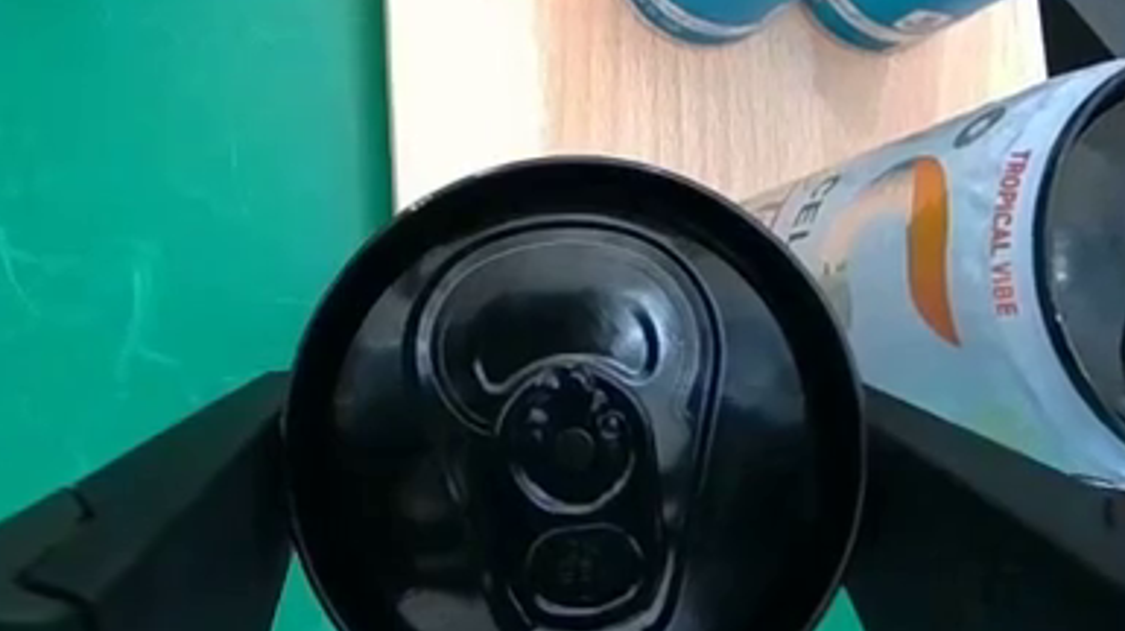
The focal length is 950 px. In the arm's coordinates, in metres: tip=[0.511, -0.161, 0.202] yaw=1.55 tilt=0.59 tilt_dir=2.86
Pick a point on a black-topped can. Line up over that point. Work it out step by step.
Black-topped can: pixel (571, 439)
Where the gripper would land: (565, 413)
Gap right in the image ≈ -0.004 m
Gap up in the image ≈ -0.003 m
Image right, in the arm's axes = (cos(yaw), sin(yaw)) = (cos(1.55), sin(1.55)) = (0.021, 1.000)
Image up, in the arm's axes = (-sin(yaw), cos(yaw)) = (-1.000, 0.021)
Move = gap right × image right + gap up × image up = -0.004 × (0.021, 1.000) + (-0.003) × (-1.000, 0.021) = (0.003, -0.004) m
New position = tip + move = (0.511, -0.161) + (0.003, -0.004) = (0.514, -0.165) m
Length of the move = √(0.003² + (-0.004)²) = 0.005 m
Lined up already (within 0.02 m)? 0.005 < 0.02, so yes
